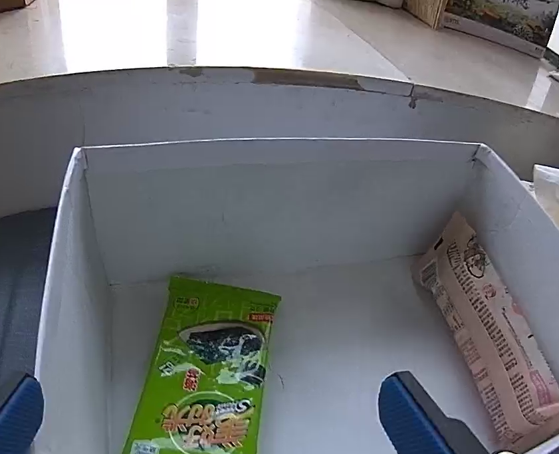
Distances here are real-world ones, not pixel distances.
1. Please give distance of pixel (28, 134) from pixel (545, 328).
41.2 cm
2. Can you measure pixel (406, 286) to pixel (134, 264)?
21.2 cm
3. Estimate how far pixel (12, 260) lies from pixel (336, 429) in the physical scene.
27.9 cm
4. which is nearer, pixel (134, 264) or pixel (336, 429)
Pixel (336, 429)
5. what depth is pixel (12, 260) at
28.3 cm
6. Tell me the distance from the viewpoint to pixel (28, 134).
27.9 cm
